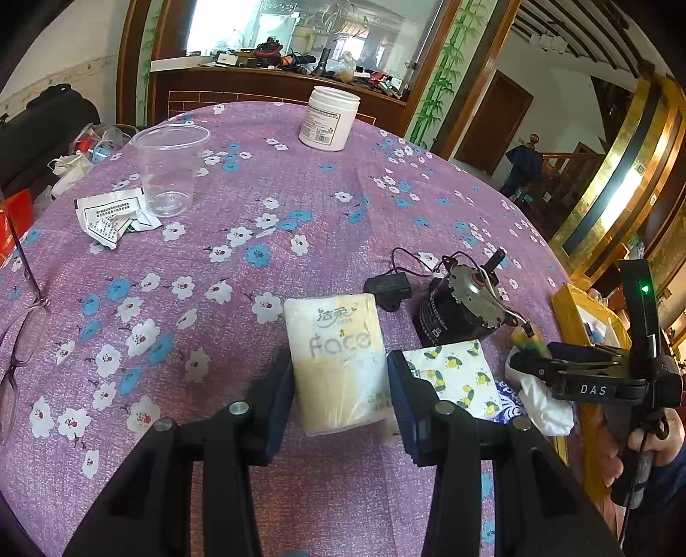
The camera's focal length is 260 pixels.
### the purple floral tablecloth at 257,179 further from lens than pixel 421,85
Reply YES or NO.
NO

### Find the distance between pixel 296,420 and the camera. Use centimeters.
13.3

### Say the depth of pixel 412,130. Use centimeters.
114.1

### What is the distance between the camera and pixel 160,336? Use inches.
5.4

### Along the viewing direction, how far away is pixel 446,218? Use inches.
14.7

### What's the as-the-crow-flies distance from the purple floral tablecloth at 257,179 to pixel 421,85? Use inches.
40.8

